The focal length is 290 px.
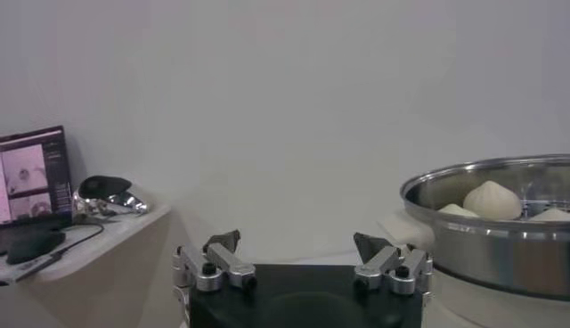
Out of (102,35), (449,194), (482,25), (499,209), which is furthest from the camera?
(102,35)

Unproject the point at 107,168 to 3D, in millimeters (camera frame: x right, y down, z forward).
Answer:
(-483, 7, 785)

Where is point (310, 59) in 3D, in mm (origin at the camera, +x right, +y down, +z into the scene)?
(57, -252, 697)

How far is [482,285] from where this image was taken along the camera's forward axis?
30.8cm

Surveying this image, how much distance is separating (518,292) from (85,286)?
101.2 centimetres

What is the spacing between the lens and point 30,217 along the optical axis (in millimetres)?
775

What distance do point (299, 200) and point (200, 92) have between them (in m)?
0.370

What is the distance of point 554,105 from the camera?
0.637 meters

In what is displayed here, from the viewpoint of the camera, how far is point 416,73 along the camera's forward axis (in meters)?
0.675

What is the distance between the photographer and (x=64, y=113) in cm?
77.5

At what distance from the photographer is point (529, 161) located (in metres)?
0.482

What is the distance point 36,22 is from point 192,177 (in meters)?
0.564

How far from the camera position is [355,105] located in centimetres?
70.2

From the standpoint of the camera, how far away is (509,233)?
0.912ft

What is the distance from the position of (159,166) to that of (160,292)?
0.364m

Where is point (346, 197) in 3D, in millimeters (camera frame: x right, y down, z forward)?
(150, 80, 737)

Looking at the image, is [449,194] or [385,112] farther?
[385,112]

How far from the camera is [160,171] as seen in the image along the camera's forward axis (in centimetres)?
77.3

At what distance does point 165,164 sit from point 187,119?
133mm

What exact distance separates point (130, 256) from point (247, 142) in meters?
0.467

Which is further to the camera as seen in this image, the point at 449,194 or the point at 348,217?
the point at 348,217

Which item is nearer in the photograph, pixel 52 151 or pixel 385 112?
pixel 385 112

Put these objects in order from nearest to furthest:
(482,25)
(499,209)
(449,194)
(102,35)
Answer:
(499,209) → (449,194) → (482,25) → (102,35)
